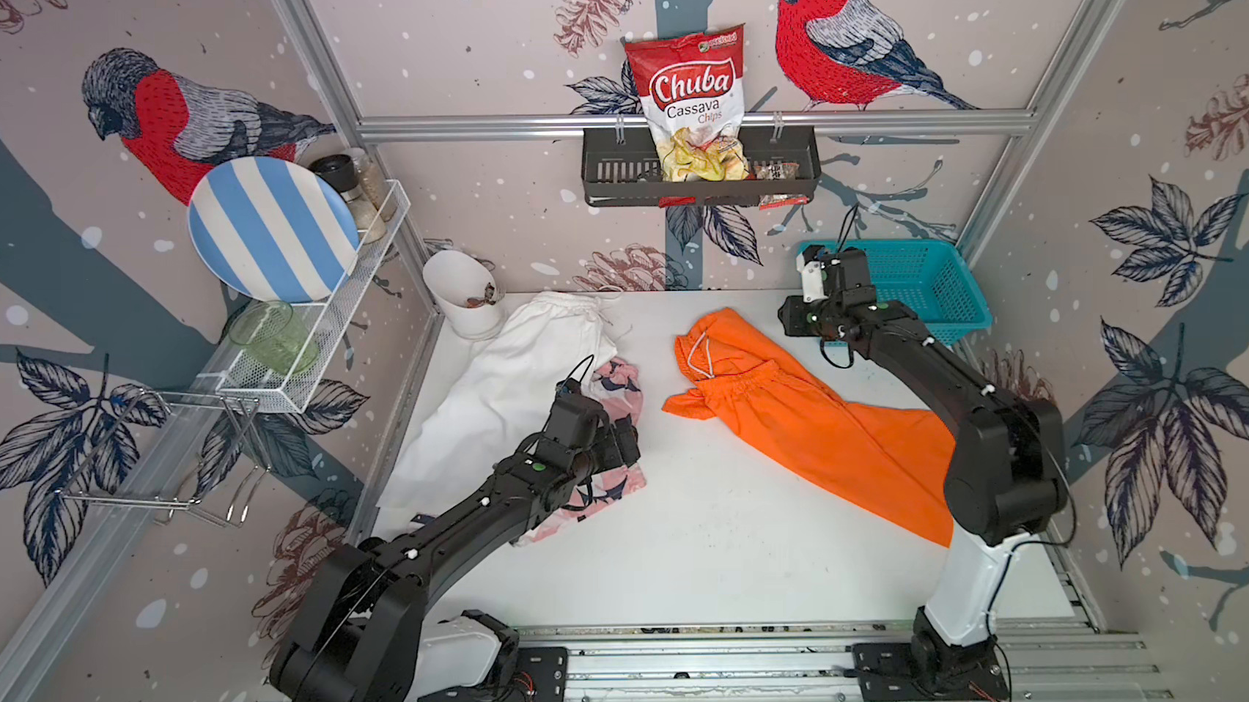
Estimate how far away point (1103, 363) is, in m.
0.825
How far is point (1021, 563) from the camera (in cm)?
84.6
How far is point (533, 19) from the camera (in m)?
0.839
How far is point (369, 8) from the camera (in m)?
0.819
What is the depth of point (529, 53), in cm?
88.3
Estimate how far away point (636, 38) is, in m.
0.874
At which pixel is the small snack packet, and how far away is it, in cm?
(766, 170), 92.4 cm
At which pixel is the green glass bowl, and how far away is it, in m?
(270, 330), 0.704 m
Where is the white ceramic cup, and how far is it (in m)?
(466, 292), 1.132 m
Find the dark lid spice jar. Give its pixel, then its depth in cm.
(342, 171), 80.4 cm
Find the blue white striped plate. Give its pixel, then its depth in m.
(272, 228), 0.732 m
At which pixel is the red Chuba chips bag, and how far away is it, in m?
(690, 86), 0.810 m
